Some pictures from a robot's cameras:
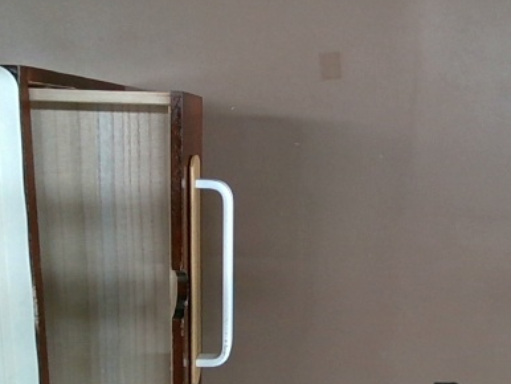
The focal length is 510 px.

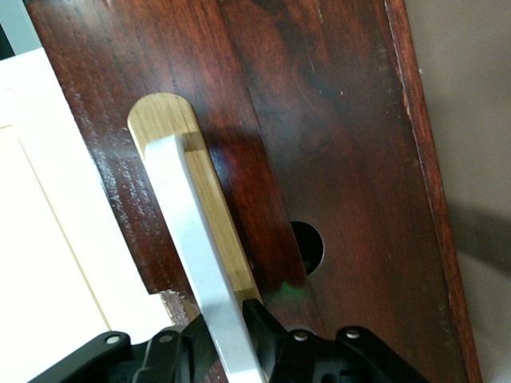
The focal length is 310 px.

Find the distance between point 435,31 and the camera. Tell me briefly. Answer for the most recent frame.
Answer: 17.0 cm from the camera.
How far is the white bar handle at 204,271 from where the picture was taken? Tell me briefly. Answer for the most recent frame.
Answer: Somewhere near 11.7 cm.
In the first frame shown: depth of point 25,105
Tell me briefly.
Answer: The camera is 41.0 cm from point 25,105.
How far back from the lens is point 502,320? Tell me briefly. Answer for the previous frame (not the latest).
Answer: About 58.5 cm.
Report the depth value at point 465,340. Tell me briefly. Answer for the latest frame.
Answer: Point 465,340 sits about 23.7 cm away.
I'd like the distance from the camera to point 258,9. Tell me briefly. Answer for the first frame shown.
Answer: 56.3 cm from the camera.
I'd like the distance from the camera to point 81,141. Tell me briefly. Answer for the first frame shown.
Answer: Point 81,141 sits about 46.8 cm away.
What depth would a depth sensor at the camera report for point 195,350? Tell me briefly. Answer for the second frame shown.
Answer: Roughly 11.1 cm.
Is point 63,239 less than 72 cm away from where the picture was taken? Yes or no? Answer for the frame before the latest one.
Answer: Yes
